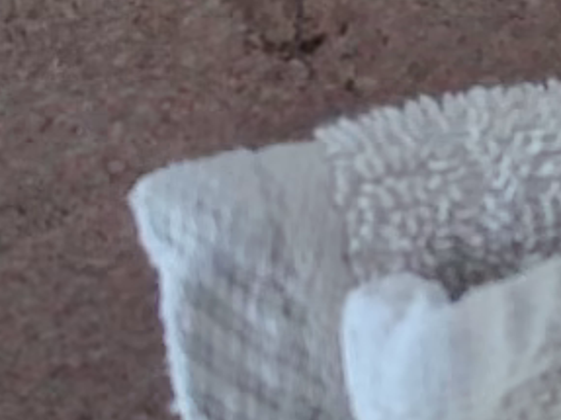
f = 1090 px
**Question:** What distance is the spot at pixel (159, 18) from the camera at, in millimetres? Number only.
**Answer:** 120

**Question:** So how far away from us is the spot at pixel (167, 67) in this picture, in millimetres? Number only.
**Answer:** 120

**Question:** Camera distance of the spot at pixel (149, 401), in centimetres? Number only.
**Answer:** 12.1

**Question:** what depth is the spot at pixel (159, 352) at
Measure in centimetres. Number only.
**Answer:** 12.1

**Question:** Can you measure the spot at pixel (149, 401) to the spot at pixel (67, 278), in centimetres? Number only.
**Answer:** 1.7

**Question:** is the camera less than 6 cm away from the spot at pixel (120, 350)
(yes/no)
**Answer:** No

